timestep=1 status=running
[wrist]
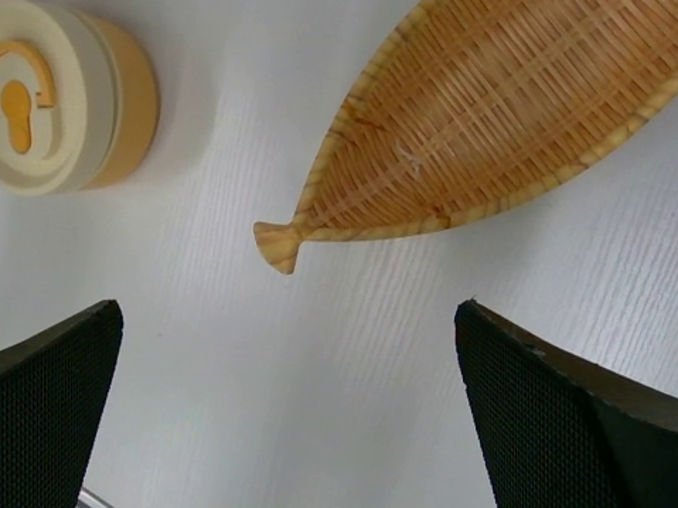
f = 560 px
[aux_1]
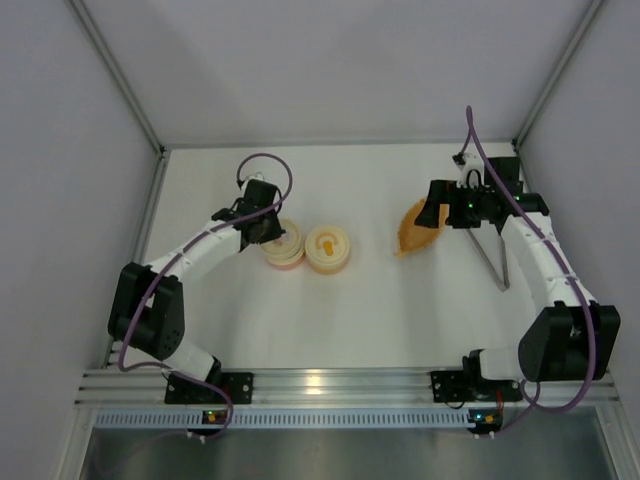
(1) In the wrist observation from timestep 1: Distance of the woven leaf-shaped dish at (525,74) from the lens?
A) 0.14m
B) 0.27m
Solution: B) 0.27m
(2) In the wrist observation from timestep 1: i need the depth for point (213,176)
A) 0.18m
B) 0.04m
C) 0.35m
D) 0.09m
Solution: C) 0.35m
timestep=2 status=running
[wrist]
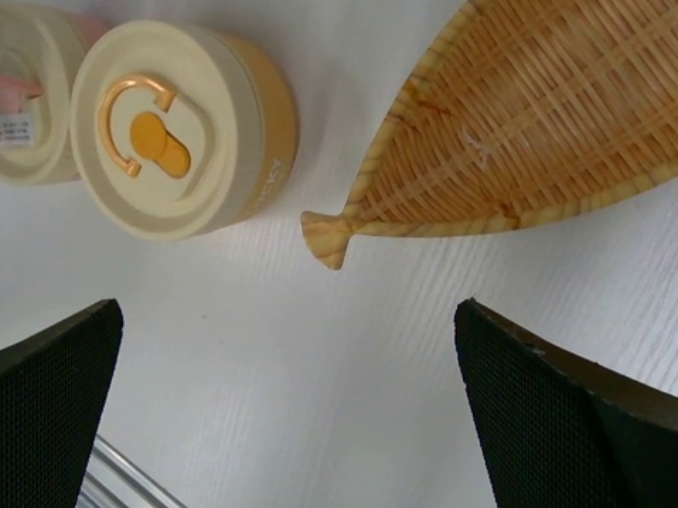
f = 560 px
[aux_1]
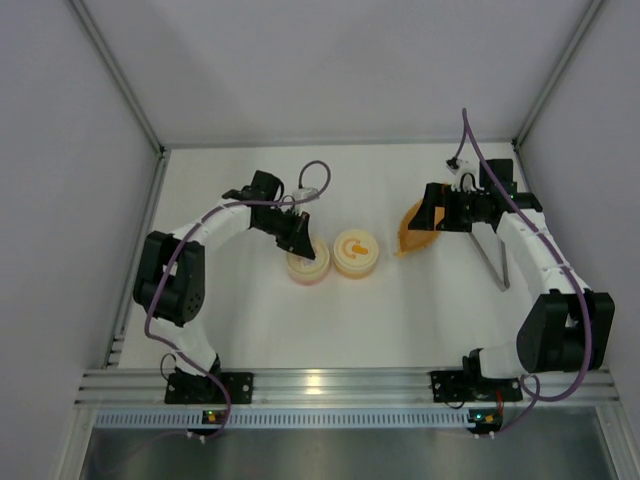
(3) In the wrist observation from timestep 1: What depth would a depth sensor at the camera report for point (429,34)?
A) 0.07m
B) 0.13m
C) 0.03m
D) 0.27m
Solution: D) 0.27m
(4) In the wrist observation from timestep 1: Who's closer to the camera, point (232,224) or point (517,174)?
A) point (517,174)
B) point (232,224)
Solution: A) point (517,174)
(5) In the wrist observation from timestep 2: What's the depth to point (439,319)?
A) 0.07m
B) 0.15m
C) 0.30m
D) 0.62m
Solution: C) 0.30m
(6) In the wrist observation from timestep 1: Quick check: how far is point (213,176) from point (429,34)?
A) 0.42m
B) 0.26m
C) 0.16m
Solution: C) 0.16m
